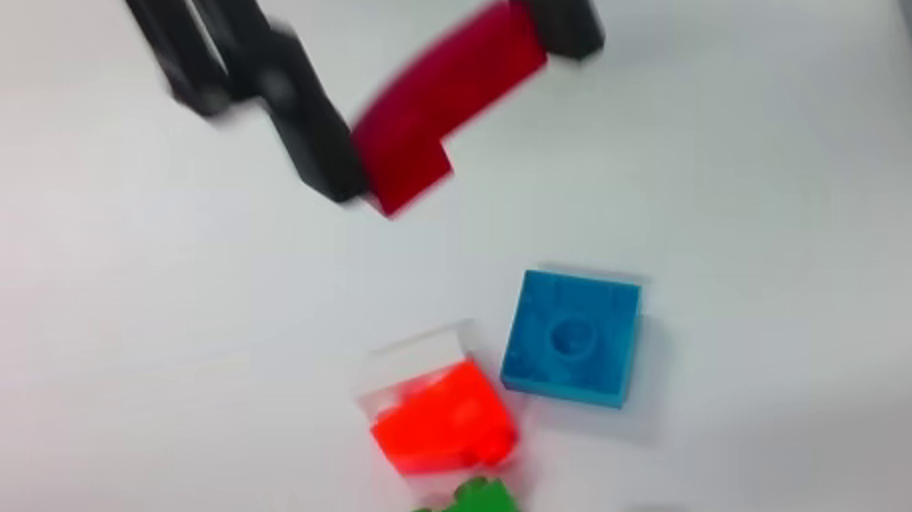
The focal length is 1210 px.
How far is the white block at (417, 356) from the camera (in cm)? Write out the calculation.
Real size ~ 3.0 cm
Edge pixels: (356, 397), (454, 332)
Size in pixels = sqrt((454 - 356)**2 + (397 - 332)**2) = 118 px
Distance from the camera = focal length * real size / size in pixels = 1210 * 3.0 / 118 = 30.8 cm
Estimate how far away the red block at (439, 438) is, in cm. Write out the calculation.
Real size ~ 3.1 cm
Edge pixels: (396, 468), (499, 399)
Size in pixels = sqrt((499 - 396)**2 + (468 - 399)**2) = 124 px
Distance from the camera = focal length * real size / size in pixels = 1210 * 3.1 / 124 = 30.2 cm
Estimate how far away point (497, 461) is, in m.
0.30
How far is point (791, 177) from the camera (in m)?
0.33
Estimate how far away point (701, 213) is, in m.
0.33
